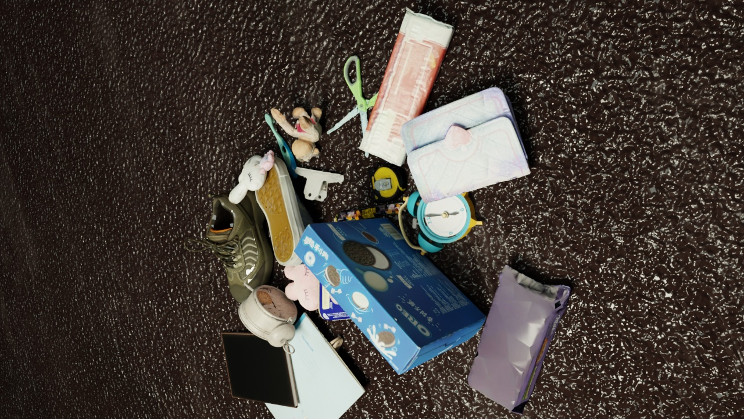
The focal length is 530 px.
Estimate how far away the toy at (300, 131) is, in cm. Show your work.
Edges: (300, 107), (300, 161)
Physical size ≈ 9.6 cm
Apparent size = 161 - 107 = 54 px
Depth = focal length × physical size / apparent size = 530 × 9.6 / 54 = 94.2 cm
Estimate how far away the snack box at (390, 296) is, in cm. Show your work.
Edges: (313, 223), (431, 359)
Physical size ≈ 26.1 cm
Apparent size = √((431 - 313)² + (359 - 223)²) = 180 px
Depth = focal length × physical size / apparent size = 530 × 26.1 / 180 = 76.8 cm
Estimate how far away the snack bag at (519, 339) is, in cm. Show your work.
Edges: (538, 281), (497, 403)
Physical size ≈ 18.4 cm
Apparent size = √((538 - 497)² + (403 - 281)²) = 129 px
Depth = focal length × physical size / apparent size = 530 × 18.4 / 129 = 75.6 cm
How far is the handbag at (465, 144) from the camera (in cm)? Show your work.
Edges: (407, 162), (517, 127)
Physical size ≈ 16.5 cm
Apparent size = √((517 - 407)² + (162 - 127)²) = 115 px
Depth = focal length × physical size / apparent size = 530 × 16.5 / 115 = 76.0 cm
